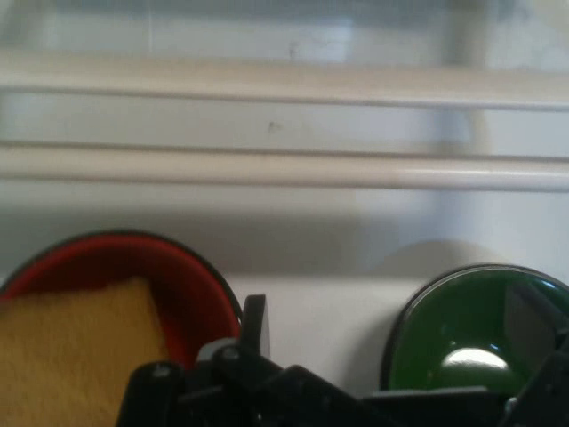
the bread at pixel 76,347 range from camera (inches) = 11.8
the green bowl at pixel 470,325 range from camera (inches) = 14.1
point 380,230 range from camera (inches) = 16.0
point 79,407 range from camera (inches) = 11.2
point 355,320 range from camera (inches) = 14.9
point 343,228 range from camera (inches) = 15.9
